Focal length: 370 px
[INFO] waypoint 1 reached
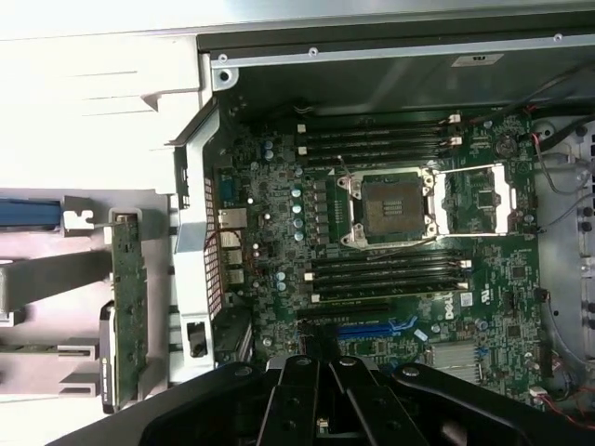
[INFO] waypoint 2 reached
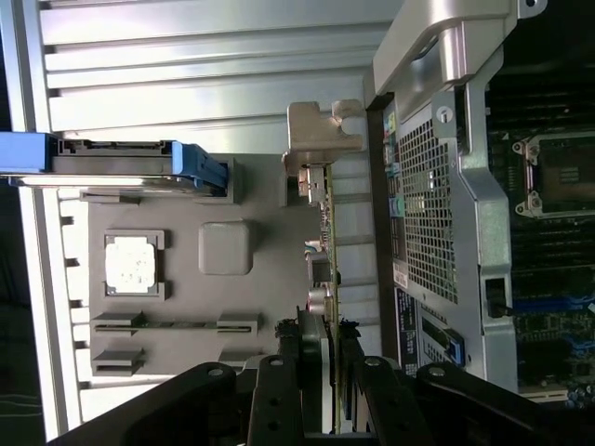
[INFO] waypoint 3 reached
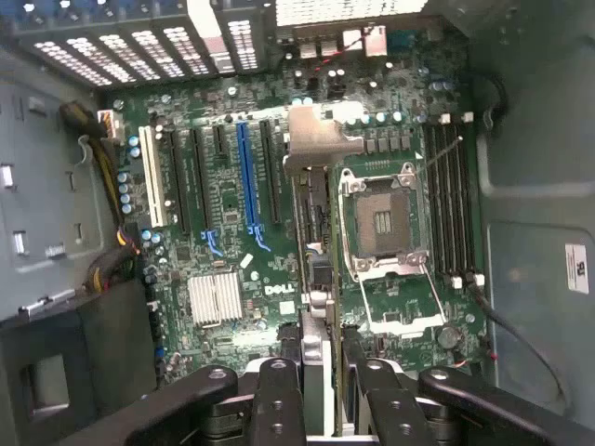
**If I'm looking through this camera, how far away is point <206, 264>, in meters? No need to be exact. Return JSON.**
{"result_m": 0.33}

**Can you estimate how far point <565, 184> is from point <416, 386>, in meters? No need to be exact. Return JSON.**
{"result_m": 0.20}

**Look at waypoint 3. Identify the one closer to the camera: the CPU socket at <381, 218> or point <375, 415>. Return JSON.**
{"result": "point <375, 415>"}

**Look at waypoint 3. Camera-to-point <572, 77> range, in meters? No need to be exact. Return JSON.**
{"result_m": 0.21}

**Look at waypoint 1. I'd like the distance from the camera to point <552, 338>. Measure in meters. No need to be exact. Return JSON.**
{"result_m": 0.36}

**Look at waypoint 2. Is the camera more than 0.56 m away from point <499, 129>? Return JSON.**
{"result": false}

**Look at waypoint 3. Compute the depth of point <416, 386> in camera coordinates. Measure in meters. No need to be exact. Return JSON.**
{"result_m": 0.10}

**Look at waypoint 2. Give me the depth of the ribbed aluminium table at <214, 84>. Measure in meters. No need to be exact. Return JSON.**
{"result_m": 0.34}

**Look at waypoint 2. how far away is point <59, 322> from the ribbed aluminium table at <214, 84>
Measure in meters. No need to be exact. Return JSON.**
{"result_m": 0.27}

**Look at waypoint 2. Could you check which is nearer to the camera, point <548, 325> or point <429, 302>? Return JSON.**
{"result": "point <429, 302>"}

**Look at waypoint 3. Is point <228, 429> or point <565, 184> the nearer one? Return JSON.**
{"result": "point <228, 429>"}

